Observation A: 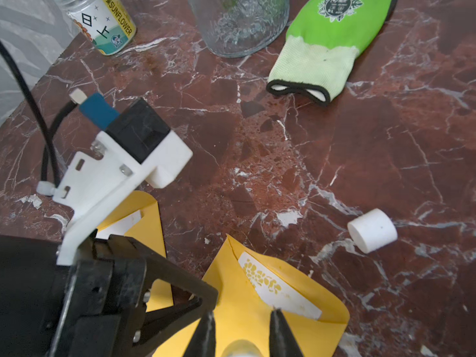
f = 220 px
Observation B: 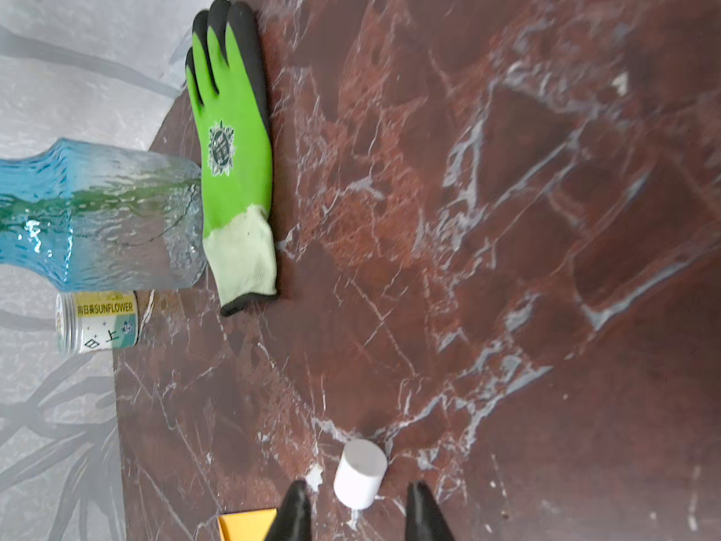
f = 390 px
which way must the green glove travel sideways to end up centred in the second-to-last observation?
left

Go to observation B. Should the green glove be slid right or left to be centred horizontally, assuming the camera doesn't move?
right

